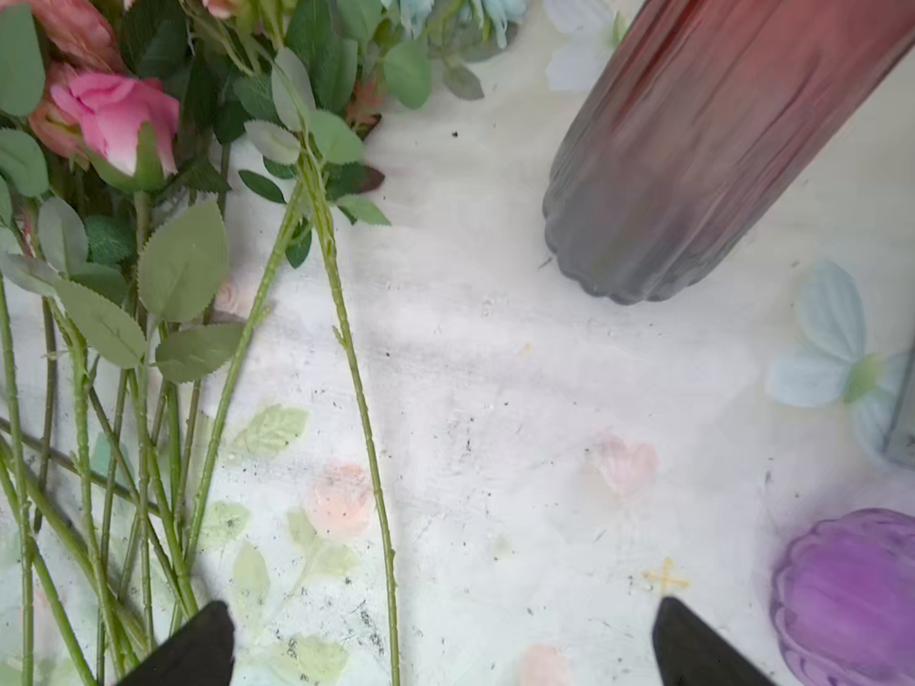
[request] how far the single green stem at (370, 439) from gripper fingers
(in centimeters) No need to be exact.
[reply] Distance is 17 cm.
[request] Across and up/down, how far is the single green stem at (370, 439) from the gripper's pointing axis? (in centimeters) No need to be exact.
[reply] The gripper should go 4 cm left and 6 cm down.
